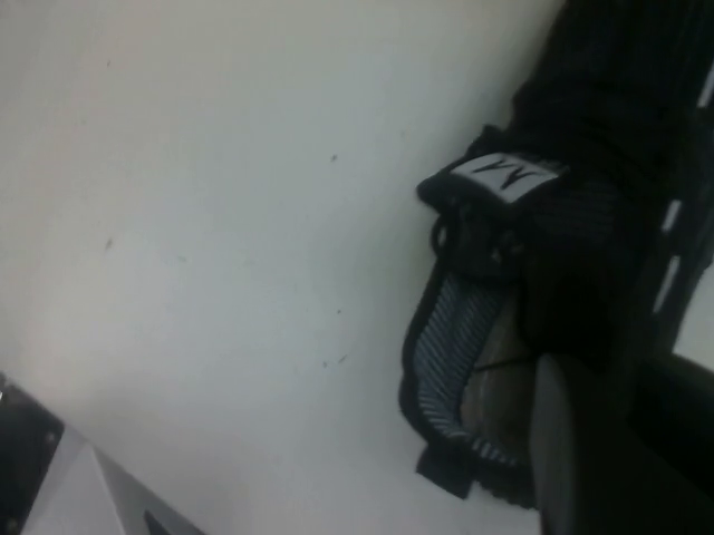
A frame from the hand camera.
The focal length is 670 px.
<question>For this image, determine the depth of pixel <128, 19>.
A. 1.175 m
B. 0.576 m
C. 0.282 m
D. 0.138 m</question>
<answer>B.</answer>
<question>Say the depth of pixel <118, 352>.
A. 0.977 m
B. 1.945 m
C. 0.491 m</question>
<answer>C.</answer>
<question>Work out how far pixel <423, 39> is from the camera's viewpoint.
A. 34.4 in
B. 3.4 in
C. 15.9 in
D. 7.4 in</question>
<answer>C.</answer>
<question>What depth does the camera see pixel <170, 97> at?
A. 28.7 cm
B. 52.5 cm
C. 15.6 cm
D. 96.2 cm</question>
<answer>B.</answer>
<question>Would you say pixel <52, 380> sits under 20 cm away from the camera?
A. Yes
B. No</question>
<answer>B.</answer>
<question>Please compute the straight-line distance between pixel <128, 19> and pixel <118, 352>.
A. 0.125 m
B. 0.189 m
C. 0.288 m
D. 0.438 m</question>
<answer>C.</answer>
